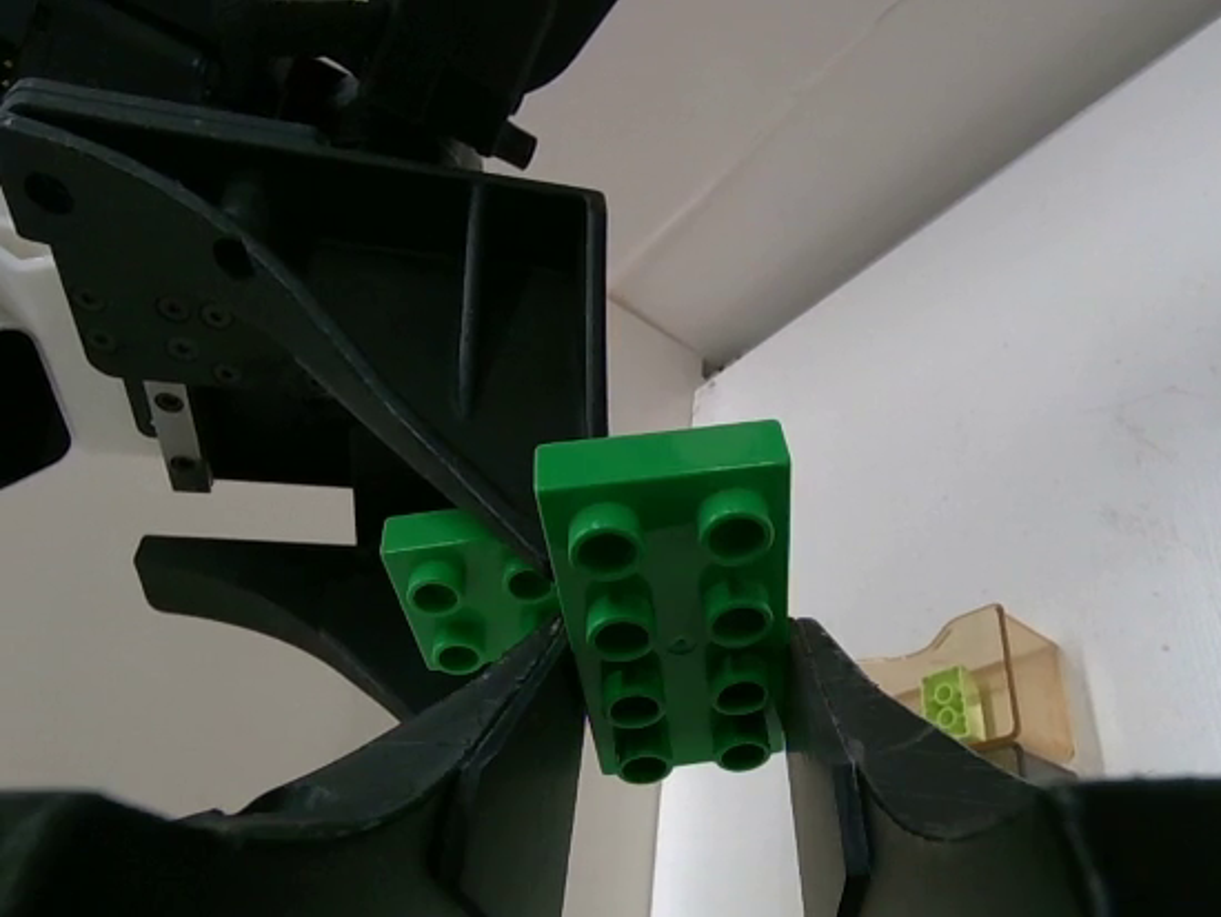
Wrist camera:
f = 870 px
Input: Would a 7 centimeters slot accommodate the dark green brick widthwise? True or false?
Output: True.
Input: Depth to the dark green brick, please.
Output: About 11.8 centimeters.
